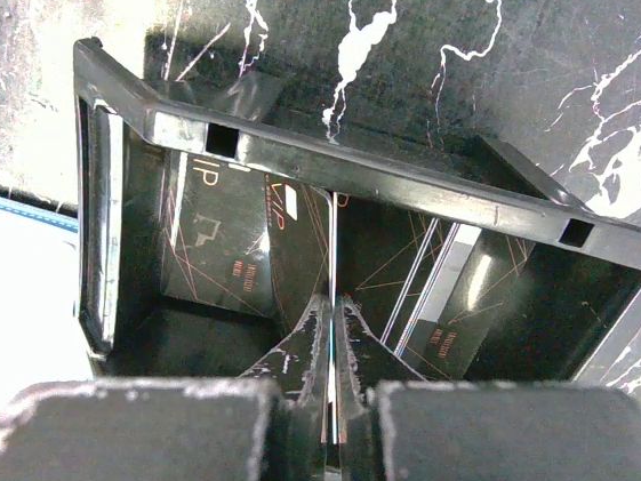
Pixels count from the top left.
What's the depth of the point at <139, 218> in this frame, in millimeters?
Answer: 168 millimeters
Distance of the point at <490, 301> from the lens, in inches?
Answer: 7.2 inches
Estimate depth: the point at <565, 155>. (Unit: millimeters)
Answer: 180 millimeters
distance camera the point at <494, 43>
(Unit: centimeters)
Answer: 16.2 centimeters
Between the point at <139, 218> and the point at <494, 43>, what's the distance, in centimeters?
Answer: 14.5 centimeters
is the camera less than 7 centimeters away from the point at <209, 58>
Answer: no
